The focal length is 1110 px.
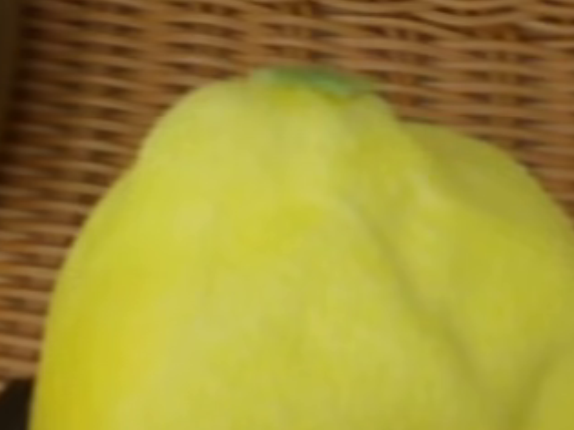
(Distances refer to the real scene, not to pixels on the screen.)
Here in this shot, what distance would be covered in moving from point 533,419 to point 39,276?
7.32 inches

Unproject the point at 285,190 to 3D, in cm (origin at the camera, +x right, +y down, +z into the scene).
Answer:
(0.0, -0.2, 10.3)

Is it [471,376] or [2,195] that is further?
[2,195]

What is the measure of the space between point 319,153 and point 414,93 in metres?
0.160

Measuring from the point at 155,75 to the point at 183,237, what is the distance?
0.580 feet

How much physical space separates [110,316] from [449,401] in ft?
0.101

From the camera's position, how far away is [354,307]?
9.8 cm

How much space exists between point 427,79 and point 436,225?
0.532ft

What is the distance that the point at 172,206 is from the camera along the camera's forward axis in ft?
0.342

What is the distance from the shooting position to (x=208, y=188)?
4.09 inches

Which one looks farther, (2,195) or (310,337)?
(2,195)

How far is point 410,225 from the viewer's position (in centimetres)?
10.4

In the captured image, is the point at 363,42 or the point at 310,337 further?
the point at 363,42

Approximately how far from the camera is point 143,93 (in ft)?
0.895

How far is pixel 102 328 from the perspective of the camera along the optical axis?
0.100 m

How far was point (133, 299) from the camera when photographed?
0.328 ft

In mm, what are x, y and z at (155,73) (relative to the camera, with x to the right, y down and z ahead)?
(-32, -35, 273)

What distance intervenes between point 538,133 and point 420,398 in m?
0.173

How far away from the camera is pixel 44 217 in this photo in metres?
0.270

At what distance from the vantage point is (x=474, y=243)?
0.344ft

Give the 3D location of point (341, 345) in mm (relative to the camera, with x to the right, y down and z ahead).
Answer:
(5, 11, 97)
